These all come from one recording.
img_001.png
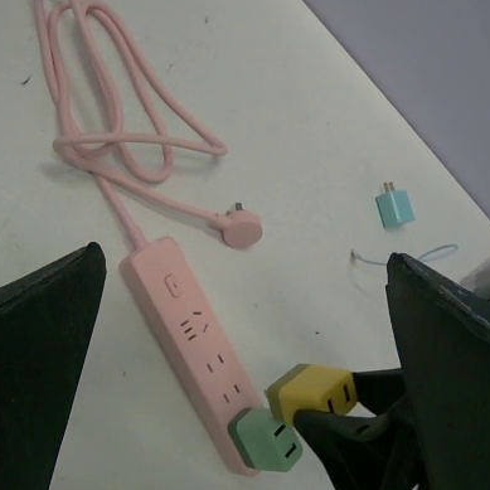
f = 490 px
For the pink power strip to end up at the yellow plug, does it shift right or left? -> Right.
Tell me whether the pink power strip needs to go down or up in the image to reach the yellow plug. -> Down.
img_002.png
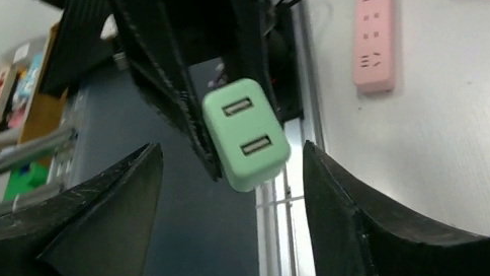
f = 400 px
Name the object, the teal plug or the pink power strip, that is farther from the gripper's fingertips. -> The pink power strip.
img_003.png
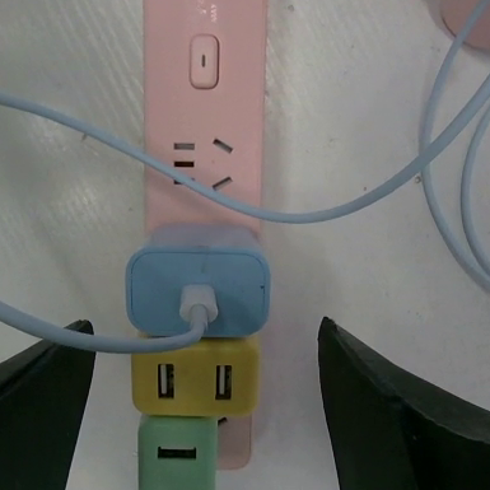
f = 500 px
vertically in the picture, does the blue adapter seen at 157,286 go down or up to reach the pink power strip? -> Up.
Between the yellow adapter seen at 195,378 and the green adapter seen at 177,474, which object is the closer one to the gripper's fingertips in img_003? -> The yellow adapter.
